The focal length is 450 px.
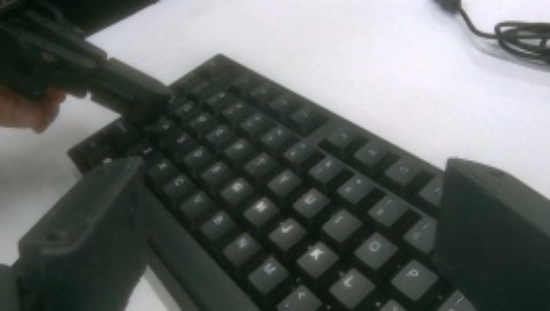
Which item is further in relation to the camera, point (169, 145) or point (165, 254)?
point (169, 145)

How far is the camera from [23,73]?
0.685 ft

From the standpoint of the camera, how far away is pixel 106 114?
32.9 cm

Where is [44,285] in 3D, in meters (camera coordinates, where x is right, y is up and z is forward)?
(-0.033, -0.019, 0.062)

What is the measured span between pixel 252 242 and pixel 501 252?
5.06 inches

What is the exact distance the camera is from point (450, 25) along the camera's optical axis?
1.090ft

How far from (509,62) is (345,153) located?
14.1 cm

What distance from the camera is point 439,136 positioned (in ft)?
0.834

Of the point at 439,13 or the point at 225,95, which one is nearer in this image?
the point at 225,95

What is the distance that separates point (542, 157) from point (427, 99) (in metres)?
0.072

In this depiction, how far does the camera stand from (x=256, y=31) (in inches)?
14.88

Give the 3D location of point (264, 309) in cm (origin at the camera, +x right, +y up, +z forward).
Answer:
(-0.4, -6.2, 17.9)

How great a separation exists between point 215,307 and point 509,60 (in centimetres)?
23.9

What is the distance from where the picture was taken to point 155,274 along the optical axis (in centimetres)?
20.4

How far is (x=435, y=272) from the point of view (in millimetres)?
174

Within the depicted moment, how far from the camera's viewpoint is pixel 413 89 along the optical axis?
0.944 ft

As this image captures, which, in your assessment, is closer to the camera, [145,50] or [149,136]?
[149,136]
